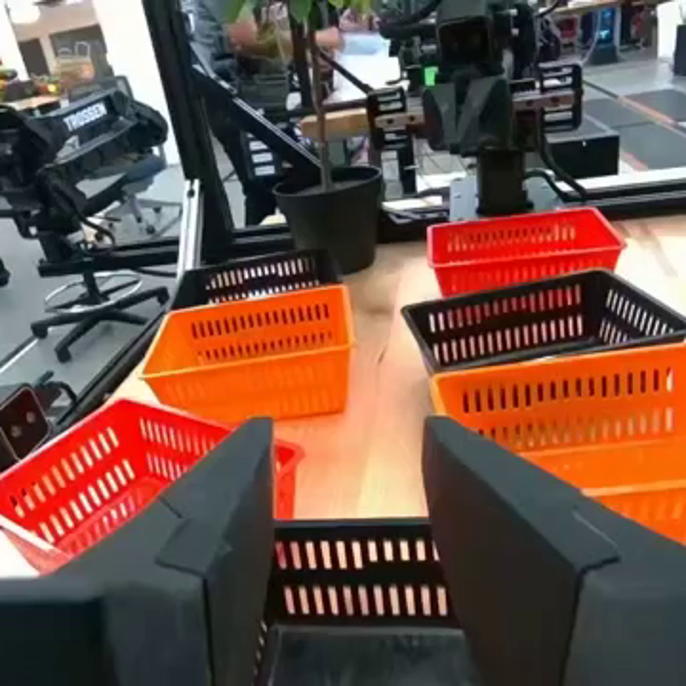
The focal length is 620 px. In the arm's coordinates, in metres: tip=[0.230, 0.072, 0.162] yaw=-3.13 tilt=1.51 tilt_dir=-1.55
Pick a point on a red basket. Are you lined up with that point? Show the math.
Red basket: pixel (65, 496)
Going straight down, the gripper lands: below the picture
Gap right in the picture: about -0.184 m
Gap up in the picture: about 0.221 m
Picture right, in the arm's axes = (cos(yaw), sin(yaw)) = (cos(-3.13), sin(-3.13)) = (-1.000, -0.012)
Picture up, in the arm's axes = (-sin(yaw), cos(yaw)) = (0.012, -1.000)
Move = gap right * picture right + gap up * picture up = -0.184 * (-1.000, -0.012) + 0.221 * (0.012, -1.000) = (0.187, -0.219) m
Goal = tip + move = (0.230, 0.072) + (0.187, -0.219) = (0.417, -0.147) m
Distance to move = sqrt(0.187^2 + (-0.219)^2) = 0.288 m
Lined up (within 0.02 m)? 0.288 >= 0.02, so no
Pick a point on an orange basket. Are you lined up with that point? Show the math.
Orange basket: pixel (646, 422)
Going straight down, the gripper lands: below the picture
Gap right in the picture: about 0.175 m
Gap up in the picture: about 0.225 m
Picture right, in the arm's axes = (cos(yaw), sin(yaw)) = (cos(-3.13), sin(-3.13)) = (-1.000, -0.012)
Picture up, in the arm's axes = (-sin(yaw), cos(yaw)) = (0.012, -1.000)
Move = gap right * picture right + gap up * picture up = 0.175 * (-1.000, -0.012) + 0.225 * (0.012, -1.000) = (-0.172, -0.227) m
Goal = tip + move = (0.230, 0.072) + (-0.172, -0.227) = (0.058, -0.155) m
Distance to move = sqrt((-0.172)^2 + (-0.227)^2) = 0.285 m
Lined up (within 0.02 m)? 0.285 >= 0.02, so no
